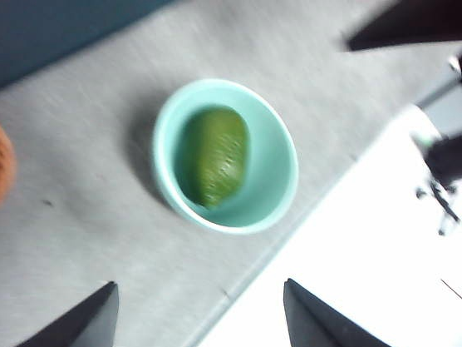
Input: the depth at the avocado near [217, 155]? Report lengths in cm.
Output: approx. 29.2 cm
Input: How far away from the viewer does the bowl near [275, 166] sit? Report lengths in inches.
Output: approx. 12.7 in
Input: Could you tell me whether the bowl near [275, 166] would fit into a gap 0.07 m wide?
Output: nope
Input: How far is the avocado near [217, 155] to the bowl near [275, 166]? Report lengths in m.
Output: approx. 0.060 m
